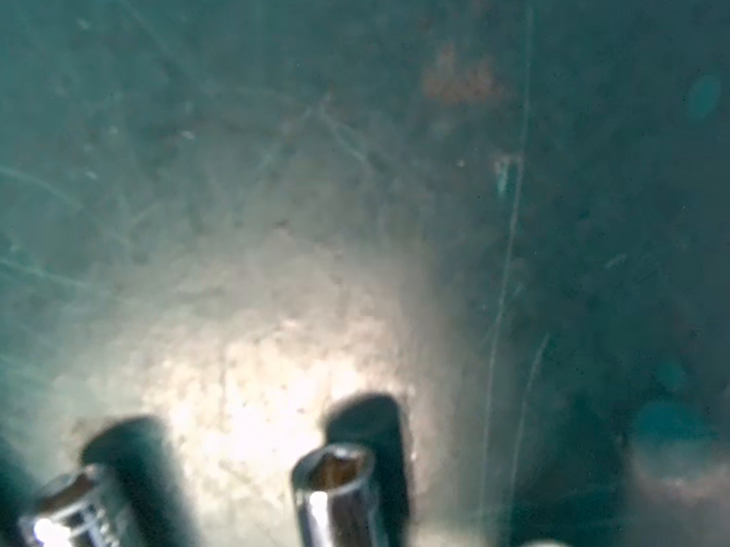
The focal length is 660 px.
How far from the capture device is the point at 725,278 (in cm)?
7.6

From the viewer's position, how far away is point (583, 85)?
7.5 centimetres

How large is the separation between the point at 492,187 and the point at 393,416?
3.4 centimetres

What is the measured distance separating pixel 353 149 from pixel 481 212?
0.018 m

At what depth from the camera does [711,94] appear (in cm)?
7.1

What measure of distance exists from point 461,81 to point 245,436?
2.23 inches

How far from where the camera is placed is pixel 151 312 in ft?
0.327

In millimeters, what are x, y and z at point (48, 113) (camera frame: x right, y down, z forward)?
(-39, -19, 95)

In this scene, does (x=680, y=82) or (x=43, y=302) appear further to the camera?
(x=43, y=302)

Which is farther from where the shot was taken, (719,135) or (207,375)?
(207,375)

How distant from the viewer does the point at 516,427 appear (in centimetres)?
9.0

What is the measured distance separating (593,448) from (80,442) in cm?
7.5

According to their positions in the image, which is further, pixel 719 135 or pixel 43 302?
pixel 43 302

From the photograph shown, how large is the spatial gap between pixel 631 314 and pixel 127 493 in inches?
3.11

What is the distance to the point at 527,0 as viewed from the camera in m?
0.074

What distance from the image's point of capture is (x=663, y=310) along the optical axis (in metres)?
0.080

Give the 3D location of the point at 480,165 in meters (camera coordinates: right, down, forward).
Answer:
(0.015, -0.013, 0.081)

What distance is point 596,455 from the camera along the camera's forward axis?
0.088m

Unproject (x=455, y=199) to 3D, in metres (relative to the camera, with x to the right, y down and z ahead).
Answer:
(0.012, -0.009, 0.083)

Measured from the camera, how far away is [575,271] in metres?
0.081

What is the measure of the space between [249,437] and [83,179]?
0.039m
